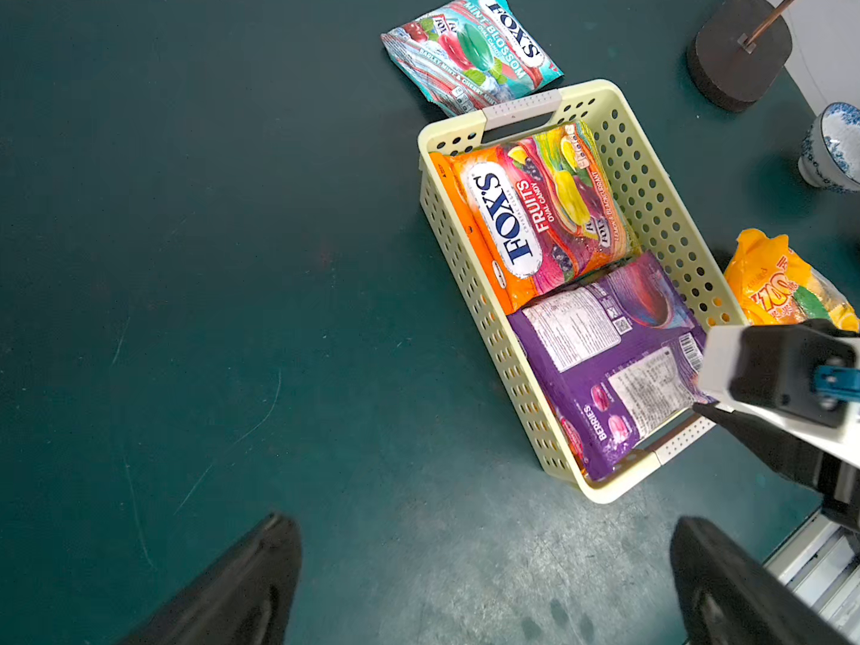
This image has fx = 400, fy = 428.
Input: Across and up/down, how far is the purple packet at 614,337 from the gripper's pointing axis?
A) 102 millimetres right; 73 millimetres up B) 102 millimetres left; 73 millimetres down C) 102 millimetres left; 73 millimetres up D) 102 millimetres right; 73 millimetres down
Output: D
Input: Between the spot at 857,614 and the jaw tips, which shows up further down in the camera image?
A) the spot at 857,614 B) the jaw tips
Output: A
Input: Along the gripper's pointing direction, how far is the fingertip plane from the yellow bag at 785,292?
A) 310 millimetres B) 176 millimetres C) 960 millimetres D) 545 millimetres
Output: A
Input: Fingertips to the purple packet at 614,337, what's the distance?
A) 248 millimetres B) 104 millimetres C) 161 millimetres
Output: A
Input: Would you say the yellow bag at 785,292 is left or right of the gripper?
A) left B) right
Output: B
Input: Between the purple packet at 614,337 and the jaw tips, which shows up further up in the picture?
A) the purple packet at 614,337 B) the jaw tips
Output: A
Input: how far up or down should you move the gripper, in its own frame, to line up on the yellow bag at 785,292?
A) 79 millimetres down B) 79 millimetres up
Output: A
